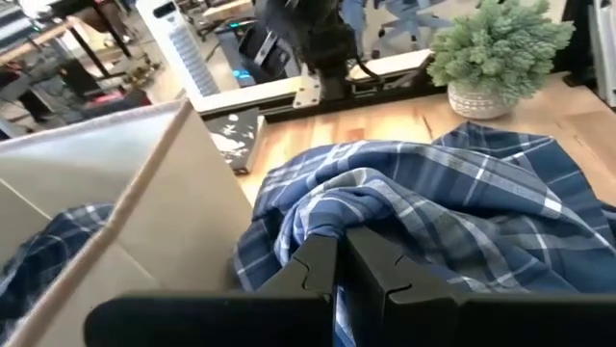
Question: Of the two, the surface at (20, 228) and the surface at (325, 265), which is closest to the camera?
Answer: The surface at (325, 265)

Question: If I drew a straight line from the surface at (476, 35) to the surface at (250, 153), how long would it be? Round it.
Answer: 0.36 m

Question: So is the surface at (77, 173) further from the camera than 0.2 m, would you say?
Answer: Yes

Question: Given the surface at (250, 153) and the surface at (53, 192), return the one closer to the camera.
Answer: The surface at (53, 192)

